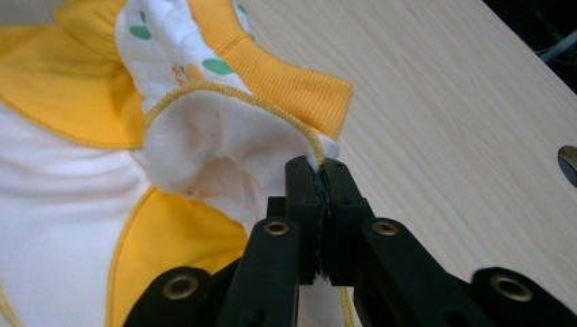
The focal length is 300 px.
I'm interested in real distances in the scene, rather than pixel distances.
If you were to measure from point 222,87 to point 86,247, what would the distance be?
0.126 m

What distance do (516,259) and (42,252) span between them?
11.81 inches

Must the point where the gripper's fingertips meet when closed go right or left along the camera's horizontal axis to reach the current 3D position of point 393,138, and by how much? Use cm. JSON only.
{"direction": "right", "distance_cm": 7.5}

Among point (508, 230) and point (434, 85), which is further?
point (434, 85)

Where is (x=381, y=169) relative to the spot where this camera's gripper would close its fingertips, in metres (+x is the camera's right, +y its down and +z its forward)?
(0.060, -0.002, 0.106)

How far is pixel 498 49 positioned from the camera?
31.6 centimetres

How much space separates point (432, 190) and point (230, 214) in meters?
0.153

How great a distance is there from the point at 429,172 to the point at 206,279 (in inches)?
8.36

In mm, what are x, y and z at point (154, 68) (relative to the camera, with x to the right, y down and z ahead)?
(-64, -45, 140)

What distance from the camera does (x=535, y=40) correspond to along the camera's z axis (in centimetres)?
147.0

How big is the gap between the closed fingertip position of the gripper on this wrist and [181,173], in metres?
0.059

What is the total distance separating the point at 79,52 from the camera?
18.6 cm

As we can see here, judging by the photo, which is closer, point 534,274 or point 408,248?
point 408,248

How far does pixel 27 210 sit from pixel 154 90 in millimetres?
93

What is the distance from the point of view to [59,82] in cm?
18.0

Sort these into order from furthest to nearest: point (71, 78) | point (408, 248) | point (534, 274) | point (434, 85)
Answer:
point (434, 85) > point (534, 274) > point (71, 78) > point (408, 248)

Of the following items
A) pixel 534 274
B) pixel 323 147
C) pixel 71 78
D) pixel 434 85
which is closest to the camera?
pixel 323 147

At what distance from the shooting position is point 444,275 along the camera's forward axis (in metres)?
0.054

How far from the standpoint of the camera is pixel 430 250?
20.1 cm

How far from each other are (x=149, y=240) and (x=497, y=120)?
0.301 m

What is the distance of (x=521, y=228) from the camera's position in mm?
227

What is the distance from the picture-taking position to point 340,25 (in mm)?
273

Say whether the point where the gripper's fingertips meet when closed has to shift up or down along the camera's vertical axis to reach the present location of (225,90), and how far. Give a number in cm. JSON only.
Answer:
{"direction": "up", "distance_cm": 2.9}

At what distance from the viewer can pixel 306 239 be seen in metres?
0.077

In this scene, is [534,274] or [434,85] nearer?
[534,274]

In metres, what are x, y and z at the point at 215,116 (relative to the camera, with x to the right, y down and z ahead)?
(-0.024, -0.016, 0.099)

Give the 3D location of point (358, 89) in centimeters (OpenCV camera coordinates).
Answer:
(5.9, -6.1, 24.6)
